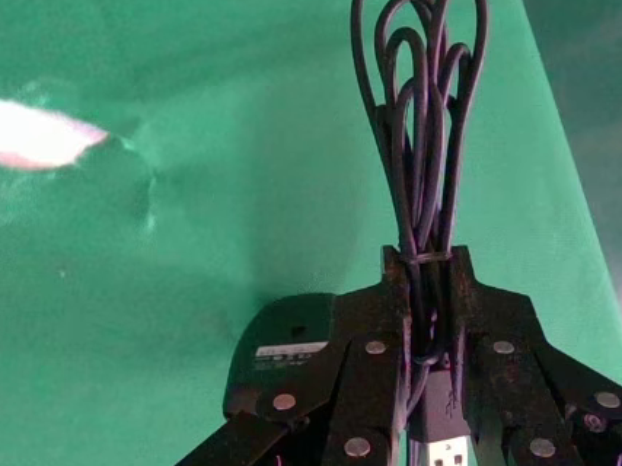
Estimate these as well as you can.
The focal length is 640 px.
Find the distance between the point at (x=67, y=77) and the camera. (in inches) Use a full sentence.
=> Measured from the camera, the point at (x=67, y=77) is 12.4 inches away.
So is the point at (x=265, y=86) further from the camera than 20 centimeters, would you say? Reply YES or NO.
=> YES
